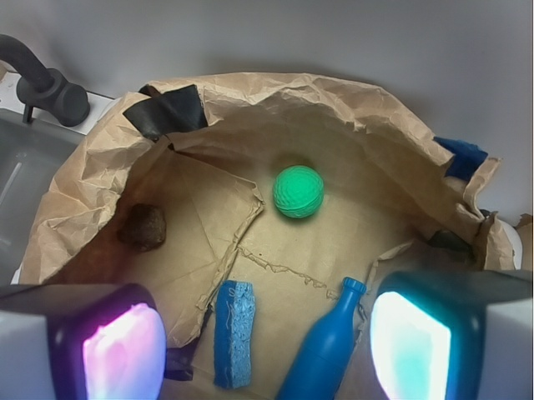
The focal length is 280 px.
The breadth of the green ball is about 0.037 m.
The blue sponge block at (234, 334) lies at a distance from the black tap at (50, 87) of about 0.269 m.
